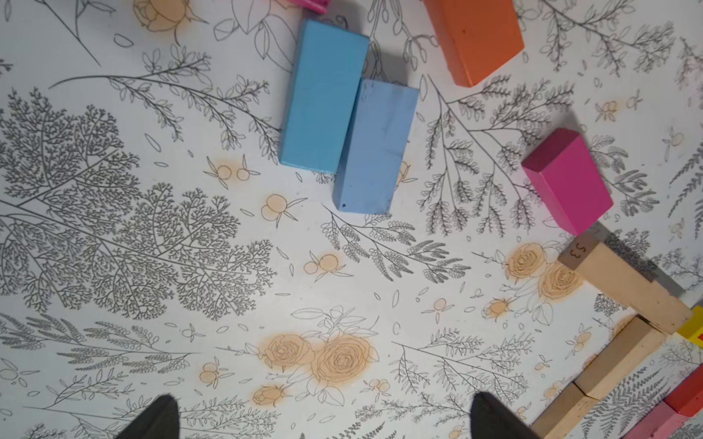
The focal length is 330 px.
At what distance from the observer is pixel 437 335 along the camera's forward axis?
0.247 meters

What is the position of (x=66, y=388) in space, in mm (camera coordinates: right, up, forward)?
(-170, -95, 180)

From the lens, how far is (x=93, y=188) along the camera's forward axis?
14.3cm

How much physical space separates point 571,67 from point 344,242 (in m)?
0.150

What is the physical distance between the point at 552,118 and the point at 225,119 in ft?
0.586

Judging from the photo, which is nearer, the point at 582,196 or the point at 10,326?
the point at 10,326

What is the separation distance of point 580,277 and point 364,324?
0.167 metres

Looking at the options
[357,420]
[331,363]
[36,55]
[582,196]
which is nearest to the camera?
[36,55]

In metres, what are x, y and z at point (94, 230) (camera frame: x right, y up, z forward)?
(-0.127, -0.005, 0.150)

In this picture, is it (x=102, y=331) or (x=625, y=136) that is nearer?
(x=102, y=331)

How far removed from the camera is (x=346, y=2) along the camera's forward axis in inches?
5.76

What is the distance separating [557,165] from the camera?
19.5 cm

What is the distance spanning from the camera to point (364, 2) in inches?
5.84

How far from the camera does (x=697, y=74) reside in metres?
0.215

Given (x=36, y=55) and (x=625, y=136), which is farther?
(x=625, y=136)

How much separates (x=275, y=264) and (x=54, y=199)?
11.0cm

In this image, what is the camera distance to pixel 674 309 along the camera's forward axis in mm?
288

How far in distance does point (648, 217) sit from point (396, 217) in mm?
193

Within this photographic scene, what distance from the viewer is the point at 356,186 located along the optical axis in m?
0.166

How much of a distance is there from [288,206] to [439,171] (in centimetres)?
8.7

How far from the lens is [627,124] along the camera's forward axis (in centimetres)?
21.6

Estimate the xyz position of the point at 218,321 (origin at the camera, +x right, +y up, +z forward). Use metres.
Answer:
(-0.081, -0.058, 0.191)

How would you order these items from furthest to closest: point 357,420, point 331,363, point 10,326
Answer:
point 357,420 > point 331,363 > point 10,326
